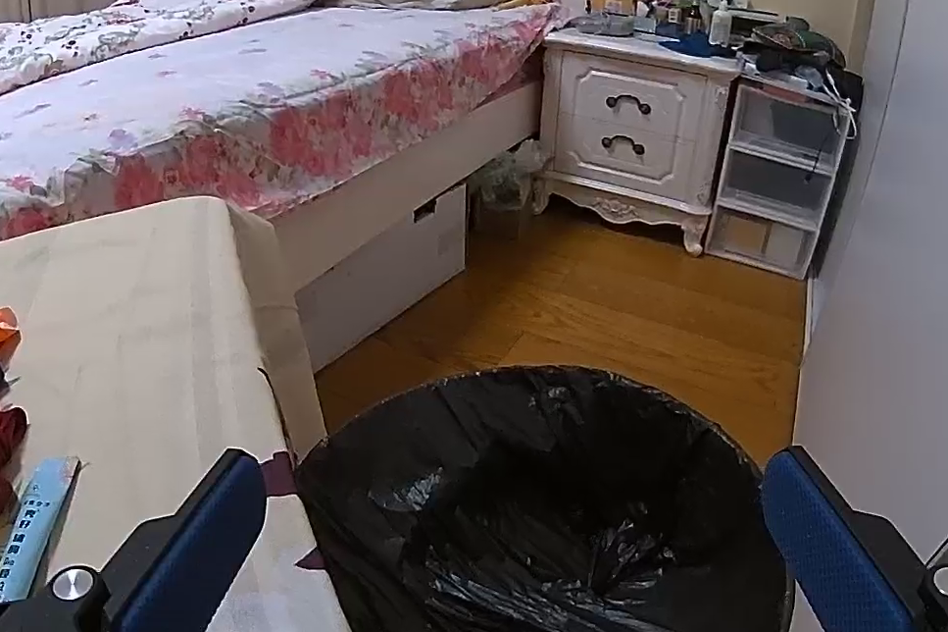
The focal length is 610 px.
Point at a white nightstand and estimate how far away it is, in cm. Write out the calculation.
Position in the image: (630, 115)
Opposite edges: (541, 120), (718, 154)
Size in the image = √((718 − 541)² + (154 − 120)²) = 180 px
Physical size ≈ 49.7 cm
Distance = focal length × physical size ÷ size in the image = 610 × 49.7 ÷ 180 = 168.4 cm
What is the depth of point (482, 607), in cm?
30.2
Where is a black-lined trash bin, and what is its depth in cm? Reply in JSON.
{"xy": [560, 576], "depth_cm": 35.3}
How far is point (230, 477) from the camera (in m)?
0.093
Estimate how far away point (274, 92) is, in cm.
84.3
